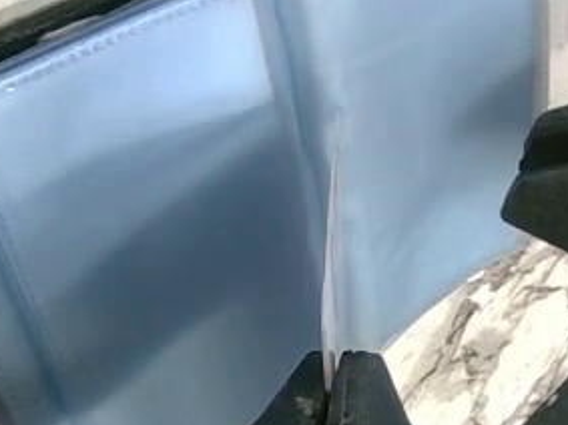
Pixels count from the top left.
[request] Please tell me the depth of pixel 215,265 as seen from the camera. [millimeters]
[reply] About 162 mm
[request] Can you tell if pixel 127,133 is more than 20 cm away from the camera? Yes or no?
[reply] No
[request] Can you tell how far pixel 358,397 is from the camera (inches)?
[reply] About 4.5 in
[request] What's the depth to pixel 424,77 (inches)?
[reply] About 7.1 in
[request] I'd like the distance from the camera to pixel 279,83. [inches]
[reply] About 6.2 in
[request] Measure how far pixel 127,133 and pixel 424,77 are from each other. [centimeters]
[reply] About 6.9 cm
